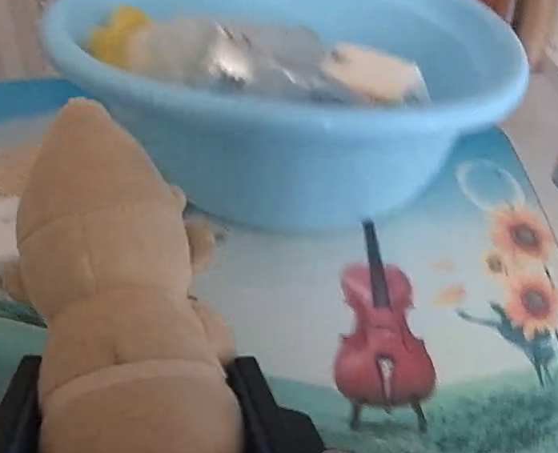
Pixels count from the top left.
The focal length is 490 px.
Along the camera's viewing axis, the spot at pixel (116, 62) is 213 mm out.
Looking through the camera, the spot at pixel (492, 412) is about 183 mm away.
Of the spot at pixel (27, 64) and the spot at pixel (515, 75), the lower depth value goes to the spot at pixel (515, 75).
